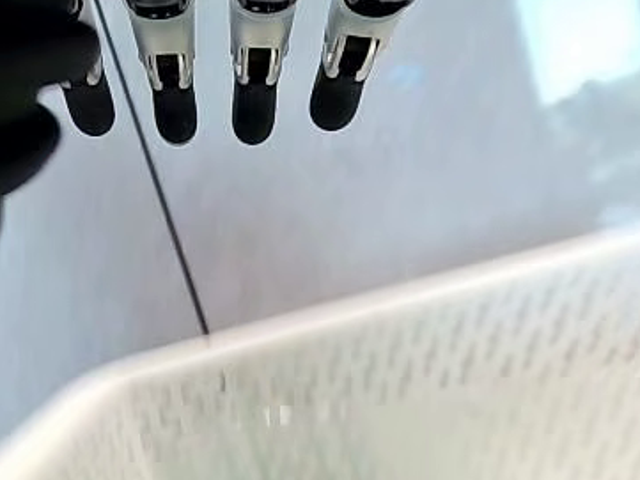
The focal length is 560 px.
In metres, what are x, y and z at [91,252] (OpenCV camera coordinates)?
(-0.253, 0.013, 0.587)

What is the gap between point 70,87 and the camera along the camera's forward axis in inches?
6.43

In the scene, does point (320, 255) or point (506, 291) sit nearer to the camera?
point (506, 291)

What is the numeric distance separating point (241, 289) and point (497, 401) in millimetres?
318

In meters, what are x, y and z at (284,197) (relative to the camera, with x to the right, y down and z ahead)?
(-0.036, -0.042, 0.562)

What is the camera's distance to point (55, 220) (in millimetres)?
589

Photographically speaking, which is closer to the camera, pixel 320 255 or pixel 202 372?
pixel 202 372

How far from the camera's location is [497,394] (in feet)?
0.998

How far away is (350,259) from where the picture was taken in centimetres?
55.8

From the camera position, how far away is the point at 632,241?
0.301m

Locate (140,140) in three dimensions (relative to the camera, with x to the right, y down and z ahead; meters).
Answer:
(-0.187, -0.105, 0.569)

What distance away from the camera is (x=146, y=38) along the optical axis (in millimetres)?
171

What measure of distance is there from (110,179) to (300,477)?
401mm

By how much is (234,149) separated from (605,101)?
12.64 inches

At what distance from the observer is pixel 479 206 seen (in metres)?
0.542

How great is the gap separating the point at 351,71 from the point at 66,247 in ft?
1.687

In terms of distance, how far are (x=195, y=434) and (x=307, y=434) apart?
60 millimetres

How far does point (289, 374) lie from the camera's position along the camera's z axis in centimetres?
29.4

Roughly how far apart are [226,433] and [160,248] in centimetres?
32.6

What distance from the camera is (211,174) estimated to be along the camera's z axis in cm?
56.9

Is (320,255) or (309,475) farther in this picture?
(320,255)
